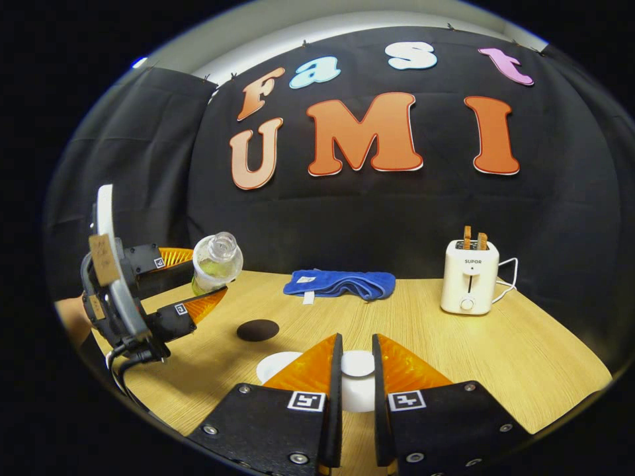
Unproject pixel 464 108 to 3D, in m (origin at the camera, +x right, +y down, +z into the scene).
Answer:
(0.416, -0.467, 0.402)

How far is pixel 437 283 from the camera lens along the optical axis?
0.568m

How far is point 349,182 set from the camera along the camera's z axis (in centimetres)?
65.4

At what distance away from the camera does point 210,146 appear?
3.214ft

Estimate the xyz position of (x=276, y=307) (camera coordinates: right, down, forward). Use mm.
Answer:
(-119, 217, 552)

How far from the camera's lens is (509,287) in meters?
0.395

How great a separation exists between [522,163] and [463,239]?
1.124 feet

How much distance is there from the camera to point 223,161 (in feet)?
3.019

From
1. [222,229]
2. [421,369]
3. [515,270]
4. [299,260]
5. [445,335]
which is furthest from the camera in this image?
[222,229]

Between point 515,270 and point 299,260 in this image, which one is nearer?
point 515,270

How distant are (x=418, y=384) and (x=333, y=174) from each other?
0.685 meters

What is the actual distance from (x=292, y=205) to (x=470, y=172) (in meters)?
0.609

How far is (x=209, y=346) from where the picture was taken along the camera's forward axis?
353 mm

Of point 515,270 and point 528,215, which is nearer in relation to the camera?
point 528,215

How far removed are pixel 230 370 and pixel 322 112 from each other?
884 mm

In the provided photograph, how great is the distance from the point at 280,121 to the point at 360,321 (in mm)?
858

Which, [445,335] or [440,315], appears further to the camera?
[440,315]

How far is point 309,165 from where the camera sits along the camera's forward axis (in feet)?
2.320

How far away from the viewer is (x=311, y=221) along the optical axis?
74.5cm

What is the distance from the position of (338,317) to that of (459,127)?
2.284ft

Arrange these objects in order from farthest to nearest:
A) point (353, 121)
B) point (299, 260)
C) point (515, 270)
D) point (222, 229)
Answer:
point (222, 229) > point (299, 260) > point (353, 121) > point (515, 270)

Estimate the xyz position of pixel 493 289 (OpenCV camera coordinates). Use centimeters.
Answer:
(36.2, 12.4, 31.4)

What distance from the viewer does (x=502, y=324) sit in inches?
10.52
